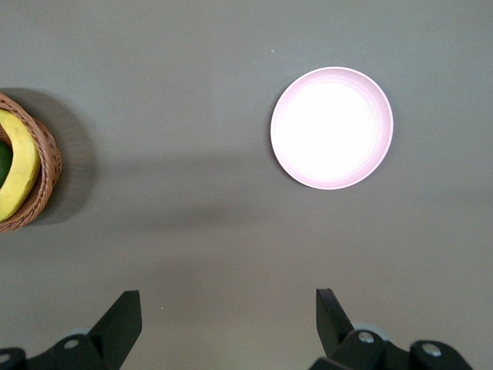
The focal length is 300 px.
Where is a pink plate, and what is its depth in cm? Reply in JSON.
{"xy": [333, 123], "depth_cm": 49.4}
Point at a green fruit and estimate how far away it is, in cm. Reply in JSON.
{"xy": [5, 153], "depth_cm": 49.3}
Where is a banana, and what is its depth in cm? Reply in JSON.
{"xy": [18, 185], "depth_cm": 49.2}
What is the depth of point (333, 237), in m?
0.545
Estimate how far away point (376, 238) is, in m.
0.541
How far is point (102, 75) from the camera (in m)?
0.507
